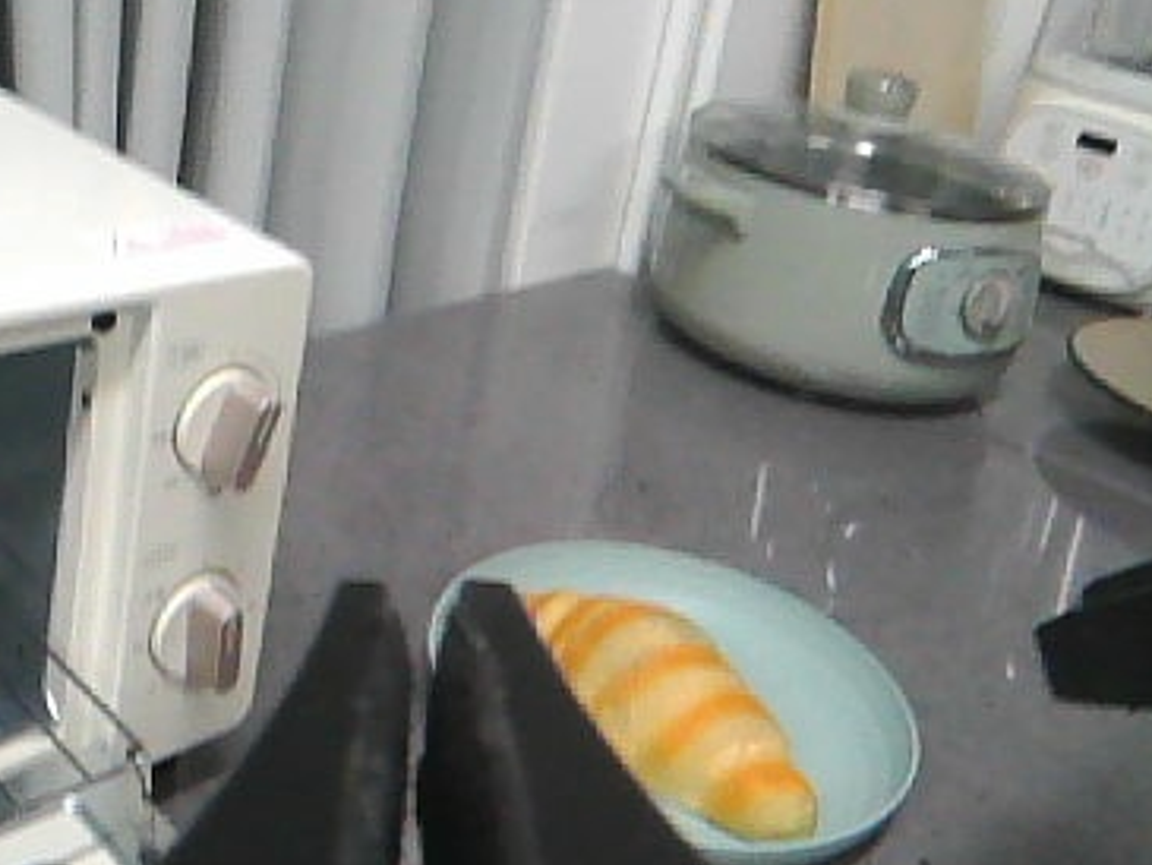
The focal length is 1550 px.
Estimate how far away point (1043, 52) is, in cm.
131.0
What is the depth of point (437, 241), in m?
1.073
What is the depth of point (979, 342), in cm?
96.8
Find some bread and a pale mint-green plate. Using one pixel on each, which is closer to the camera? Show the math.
Bread: pixel (689, 727), depth ≈ 58.6 cm
Pale mint-green plate: pixel (844, 711), depth ≈ 66.5 cm
Comparison: 58.6 < 66.5
Answer: bread
